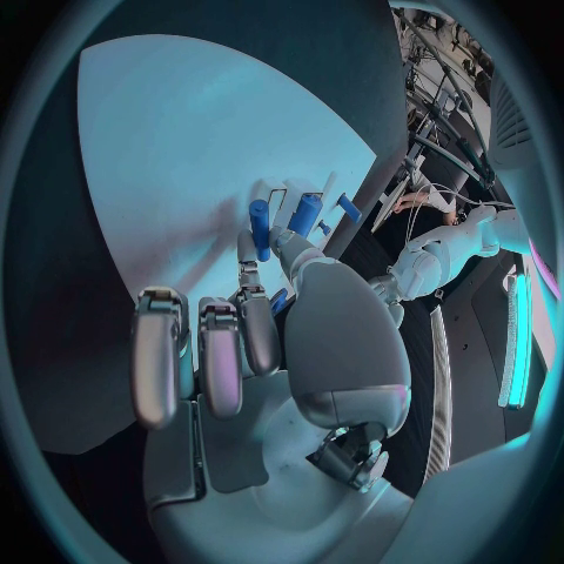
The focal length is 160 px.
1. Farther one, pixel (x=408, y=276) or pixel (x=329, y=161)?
pixel (x=408, y=276)
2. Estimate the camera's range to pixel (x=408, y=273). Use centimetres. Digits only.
28.3
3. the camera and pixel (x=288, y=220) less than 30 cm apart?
Yes.
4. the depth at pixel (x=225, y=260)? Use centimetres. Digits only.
14.8
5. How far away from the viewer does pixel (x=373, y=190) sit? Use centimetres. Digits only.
40.1
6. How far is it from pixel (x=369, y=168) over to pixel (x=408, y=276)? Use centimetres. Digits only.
20.5
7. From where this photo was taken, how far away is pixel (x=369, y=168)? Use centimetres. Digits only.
26.0
